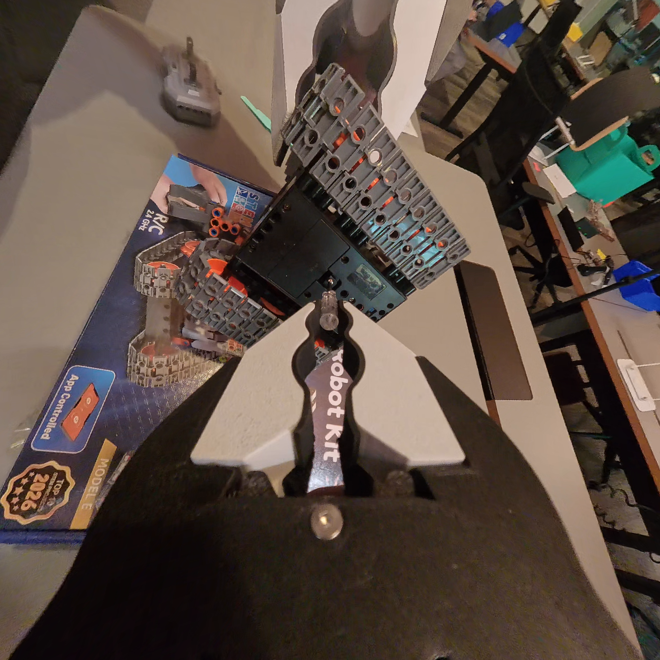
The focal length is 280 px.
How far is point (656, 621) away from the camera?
169.6cm

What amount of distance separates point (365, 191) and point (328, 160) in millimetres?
24

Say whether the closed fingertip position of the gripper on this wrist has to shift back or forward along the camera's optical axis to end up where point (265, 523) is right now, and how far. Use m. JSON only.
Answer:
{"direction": "back", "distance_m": 0.103}

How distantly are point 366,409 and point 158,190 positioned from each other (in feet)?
0.95

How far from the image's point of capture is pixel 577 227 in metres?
1.58

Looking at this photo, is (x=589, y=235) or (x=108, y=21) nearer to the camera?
(x=108, y=21)

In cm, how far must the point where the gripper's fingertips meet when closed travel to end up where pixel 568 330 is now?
233.6

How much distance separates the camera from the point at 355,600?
0.04 metres

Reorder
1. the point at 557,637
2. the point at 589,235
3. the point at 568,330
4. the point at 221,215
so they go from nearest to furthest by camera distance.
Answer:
the point at 557,637 → the point at 221,215 → the point at 589,235 → the point at 568,330

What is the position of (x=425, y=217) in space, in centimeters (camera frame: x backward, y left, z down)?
(-14.8, -5.1, -6.0)

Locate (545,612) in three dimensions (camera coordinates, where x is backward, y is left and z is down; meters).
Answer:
(-0.040, -0.031, 0.041)

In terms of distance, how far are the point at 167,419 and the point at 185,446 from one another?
0.01m

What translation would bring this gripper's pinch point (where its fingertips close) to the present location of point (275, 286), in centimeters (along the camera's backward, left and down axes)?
(-2.6, 3.5, -1.3)

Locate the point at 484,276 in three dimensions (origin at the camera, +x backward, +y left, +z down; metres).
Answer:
(-0.528, -0.294, -0.103)

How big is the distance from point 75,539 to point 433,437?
217 millimetres

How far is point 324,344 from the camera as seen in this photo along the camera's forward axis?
18.3 centimetres

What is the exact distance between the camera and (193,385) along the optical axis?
8.30 inches

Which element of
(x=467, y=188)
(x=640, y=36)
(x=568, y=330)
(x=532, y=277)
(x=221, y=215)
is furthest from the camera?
(x=640, y=36)

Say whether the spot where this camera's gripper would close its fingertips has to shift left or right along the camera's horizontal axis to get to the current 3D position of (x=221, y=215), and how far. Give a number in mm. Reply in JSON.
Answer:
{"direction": "left", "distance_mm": 91}

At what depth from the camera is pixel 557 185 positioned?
1683mm

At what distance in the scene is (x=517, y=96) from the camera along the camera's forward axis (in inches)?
51.77

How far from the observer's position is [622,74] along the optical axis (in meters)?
1.51

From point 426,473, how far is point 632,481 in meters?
1.79

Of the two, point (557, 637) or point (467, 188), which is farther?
point (467, 188)

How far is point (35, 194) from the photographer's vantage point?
10.47 inches

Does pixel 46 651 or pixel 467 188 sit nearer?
pixel 46 651

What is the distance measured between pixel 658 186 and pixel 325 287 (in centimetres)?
683.9
